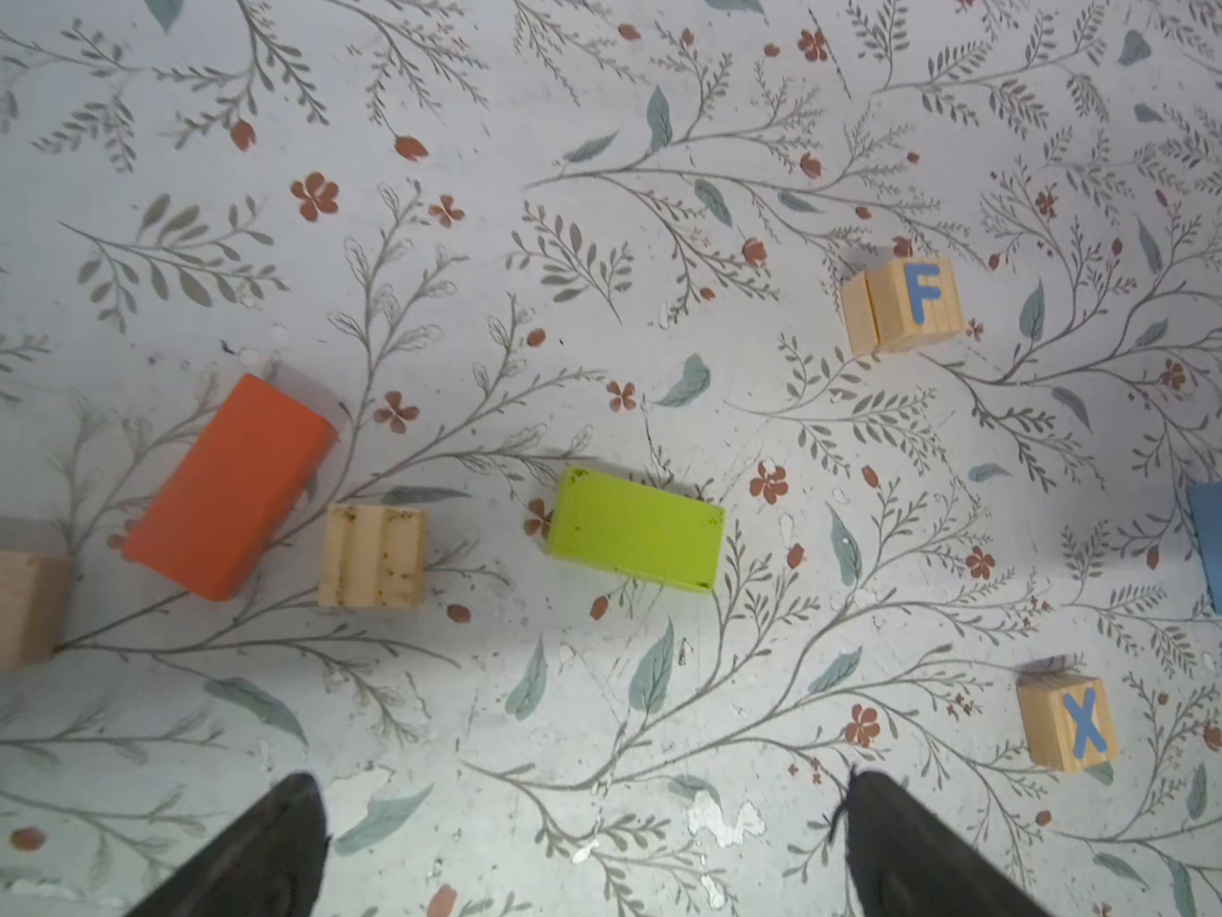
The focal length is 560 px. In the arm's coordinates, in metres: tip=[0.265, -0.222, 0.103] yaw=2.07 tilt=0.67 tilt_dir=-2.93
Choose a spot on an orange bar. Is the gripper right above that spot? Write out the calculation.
Orange bar: at (218, 512)
Going straight down, the gripper lands at: (523, 699)
Offset right in the image ≈ -0.092 m
Offset up in the image ≈ 0.057 m
Image right, in the arm's axes = (cos(yaw), sin(yaw)) = (cos(2.07), sin(2.07)) = (-0.479, 0.878)
Image up, in the arm's axes = (-sin(yaw), cos(yaw)) = (-0.878, -0.479)
Move = offset right × image right + offset up × image up = -0.092 × (-0.479, 0.878) + 0.057 × (-0.878, -0.479) = (-0.006, -0.108) m
New position = tip + move = (0.265, -0.222) + (-0.006, -0.108) = (0.259, -0.330) m
Distance to move = √((-0.006)² + (-0.108)²) = 0.108 m
Lined up (within 0.02 m)? 0.108 ≥ 0.02, so no
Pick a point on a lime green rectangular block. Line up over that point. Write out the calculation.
Lime green rectangular block: at (629, 529)
Going straight down, the gripper lands at: (523, 699)
Offset right in the image ≈ 0.035 m
Offset up in the image ≈ 0.054 m
Image right, in the arm's axes = (cos(yaw), sin(yaw)) = (cos(2.07), sin(2.07)) = (-0.479, 0.878)
Image up, in the arm's axes = (-sin(yaw), cos(yaw)) = (-0.878, -0.479)
Move = offset right × image right + offset up × image up = 0.035 × (-0.479, 0.878) + 0.054 × (-0.878, -0.479) = (-0.064, 0.005) m
New position = tip + move = (0.265, -0.222) + (-0.064, 0.005) = (0.201, -0.217) m
Distance to move = √((-0.064)² + 0.005²) = 0.064 m
Lined up already (within 0.02 m)? 0.064 ≥ 0.02, so no
